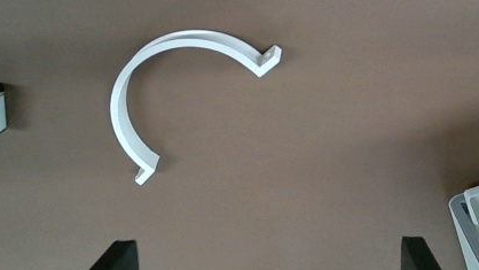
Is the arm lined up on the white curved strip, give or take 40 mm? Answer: No.
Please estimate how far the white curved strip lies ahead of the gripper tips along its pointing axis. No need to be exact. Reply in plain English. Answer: Measured along the approach axis, the fingertips are short of the white curved strip by 233 mm.
